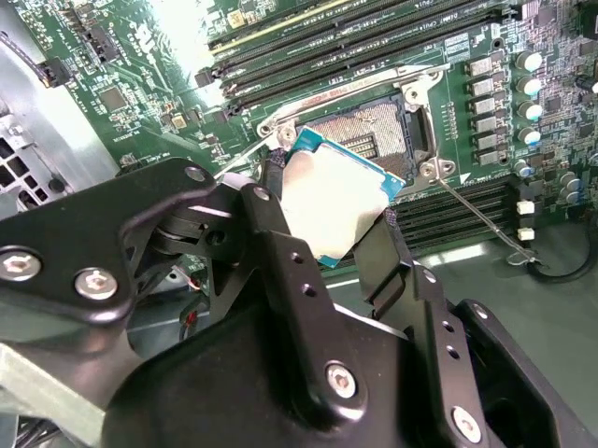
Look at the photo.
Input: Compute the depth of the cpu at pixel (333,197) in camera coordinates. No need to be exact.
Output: Roughly 0.14 m
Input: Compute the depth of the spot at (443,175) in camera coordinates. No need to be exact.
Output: Roughly 0.22 m
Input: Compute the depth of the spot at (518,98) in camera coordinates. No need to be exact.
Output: Roughly 0.19 m
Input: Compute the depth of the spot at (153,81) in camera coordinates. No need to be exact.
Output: Roughly 0.20 m
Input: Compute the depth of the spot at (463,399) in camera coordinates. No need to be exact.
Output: Roughly 0.07 m
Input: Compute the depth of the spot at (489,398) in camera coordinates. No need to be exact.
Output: Roughly 0.10 m
